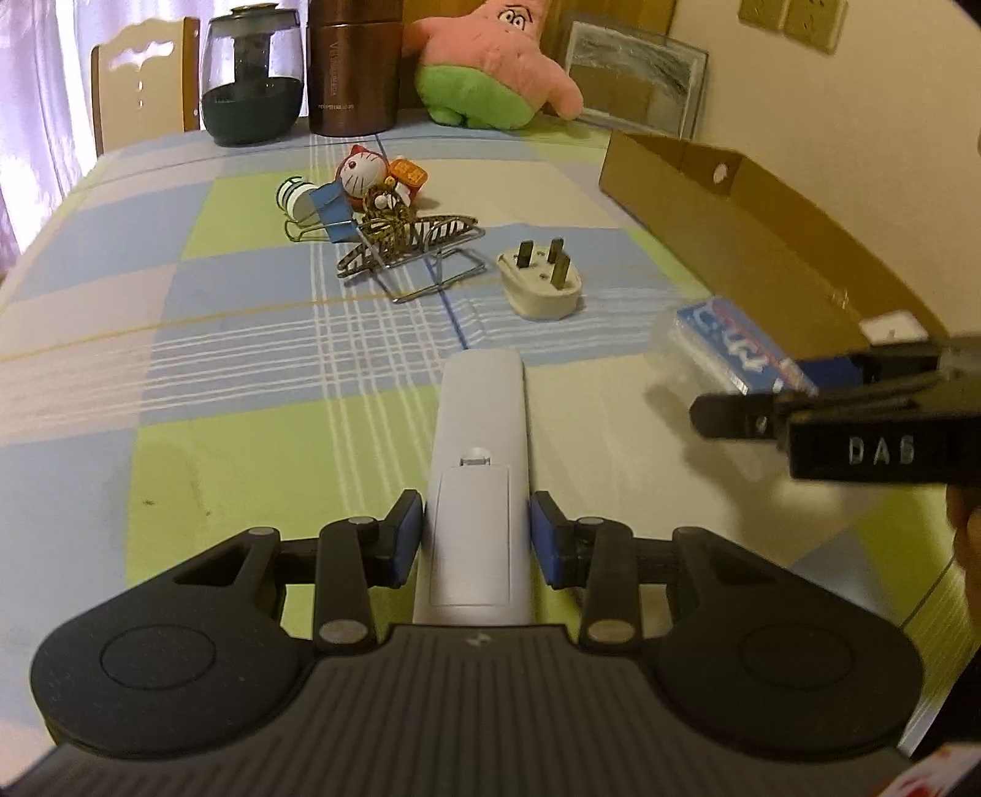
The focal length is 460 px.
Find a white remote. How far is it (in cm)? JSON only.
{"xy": [475, 557], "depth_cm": 13.6}
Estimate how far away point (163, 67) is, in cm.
68.8
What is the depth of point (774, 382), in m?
0.165
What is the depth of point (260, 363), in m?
0.218
